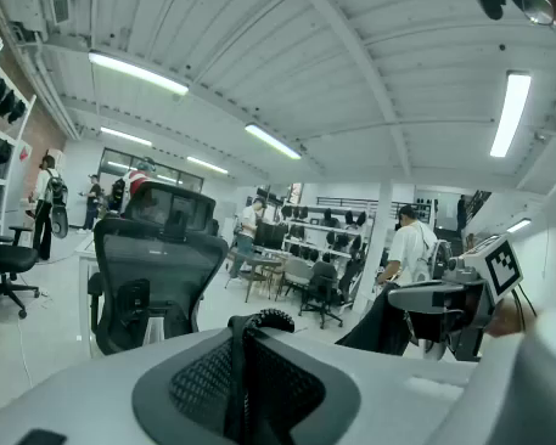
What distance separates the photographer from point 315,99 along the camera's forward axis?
2.269m

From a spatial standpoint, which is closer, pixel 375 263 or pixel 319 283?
pixel 319 283

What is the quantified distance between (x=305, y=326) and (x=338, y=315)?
3.277ft

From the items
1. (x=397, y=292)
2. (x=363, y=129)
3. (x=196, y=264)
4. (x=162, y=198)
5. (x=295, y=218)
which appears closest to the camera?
(x=397, y=292)

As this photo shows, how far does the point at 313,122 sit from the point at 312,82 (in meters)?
0.847

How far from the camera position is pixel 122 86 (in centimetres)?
201.2

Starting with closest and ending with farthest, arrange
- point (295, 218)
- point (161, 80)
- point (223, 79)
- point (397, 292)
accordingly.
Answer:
point (397, 292) → point (161, 80) → point (223, 79) → point (295, 218)

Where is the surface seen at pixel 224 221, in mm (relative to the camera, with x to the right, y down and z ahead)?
(-1701, -30, 5717)

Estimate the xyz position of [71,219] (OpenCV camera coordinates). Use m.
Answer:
(-5.426, -0.199, 3.057)

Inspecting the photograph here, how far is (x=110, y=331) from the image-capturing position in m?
0.490

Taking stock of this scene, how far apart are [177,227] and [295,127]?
120.57 inches

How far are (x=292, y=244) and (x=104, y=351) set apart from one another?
12.990 feet

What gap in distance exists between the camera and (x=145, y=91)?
2226 mm

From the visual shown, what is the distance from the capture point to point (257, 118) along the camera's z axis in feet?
9.699

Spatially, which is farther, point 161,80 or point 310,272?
point 310,272

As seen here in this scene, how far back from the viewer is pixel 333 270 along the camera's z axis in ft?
9.888

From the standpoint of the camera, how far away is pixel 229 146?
4259 mm

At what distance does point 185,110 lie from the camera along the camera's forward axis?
2826 mm

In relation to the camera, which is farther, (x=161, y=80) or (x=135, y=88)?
(x=135, y=88)

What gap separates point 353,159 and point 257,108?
7.269ft

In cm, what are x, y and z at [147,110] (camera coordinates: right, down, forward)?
(-243.2, -230.0, 276.7)

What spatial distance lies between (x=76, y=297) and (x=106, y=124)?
4128mm

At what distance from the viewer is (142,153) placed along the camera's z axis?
14.441ft
